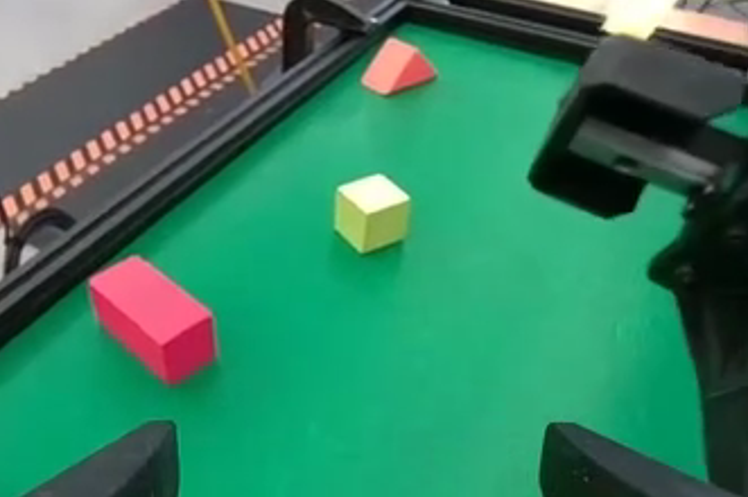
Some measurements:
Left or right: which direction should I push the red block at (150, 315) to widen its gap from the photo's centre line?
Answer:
left
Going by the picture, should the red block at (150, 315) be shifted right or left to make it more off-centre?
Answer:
left
